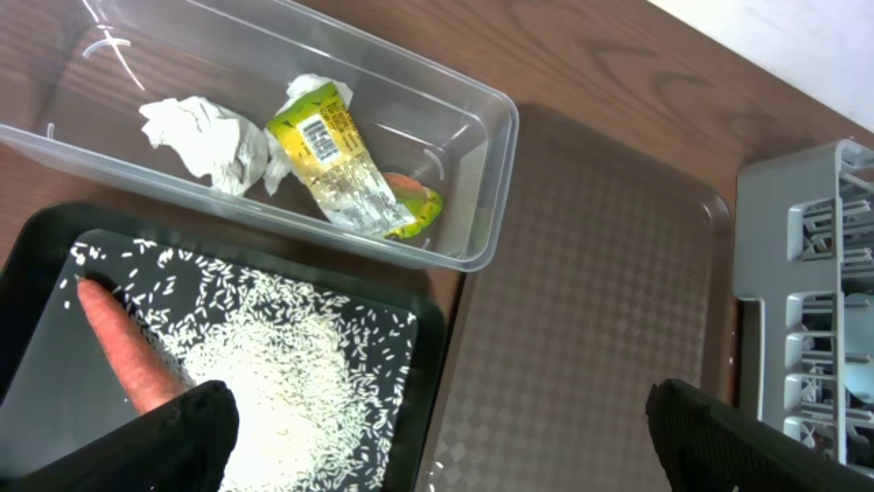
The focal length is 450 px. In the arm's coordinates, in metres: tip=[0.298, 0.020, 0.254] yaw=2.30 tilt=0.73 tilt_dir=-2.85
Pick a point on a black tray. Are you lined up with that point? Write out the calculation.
Black tray: at (59, 224)
Going straight down, the gripper lands at: (315, 351)
Gap right in the picture ≈ -0.170 m
Gap up in the picture ≈ 0.082 m
Picture right, in the arm's axes = (cos(yaw), sin(yaw)) = (cos(2.30), sin(2.30)) = (-0.666, 0.746)
Picture up, in the arm's axes = (-sin(yaw), cos(yaw)) = (-0.746, -0.666)
Move = gap right * picture right + gap up * picture up = -0.170 * (-0.666, 0.746) + 0.082 * (-0.746, -0.666) = (0.052, -0.181) m
Goal = tip + move = (0.298, 0.020) + (0.052, -0.181) = (0.350, -0.161) m
Length of the move = sqrt(0.052^2 + (-0.181)^2) = 0.188 m
Lined up (within 0.02 m)? 0.188 >= 0.02, so no
